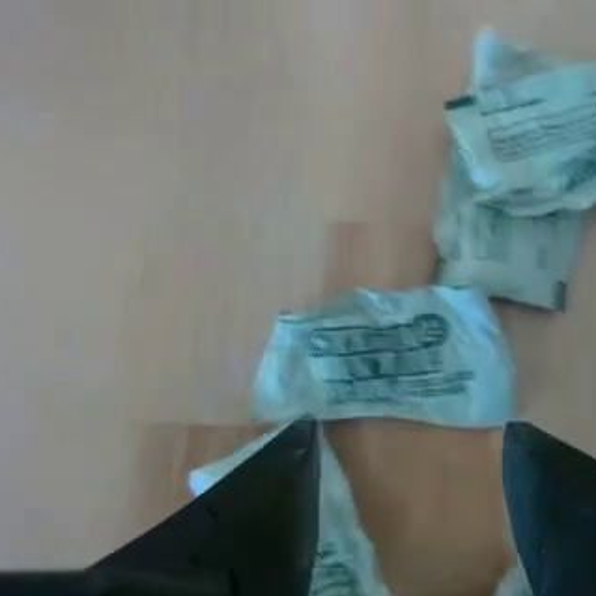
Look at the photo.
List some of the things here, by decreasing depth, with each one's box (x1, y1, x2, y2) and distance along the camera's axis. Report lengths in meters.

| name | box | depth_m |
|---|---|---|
| white paper packet | [435, 30, 585, 310] | 0.131 |
| white paper packet | [254, 286, 516, 428] | 0.131 |

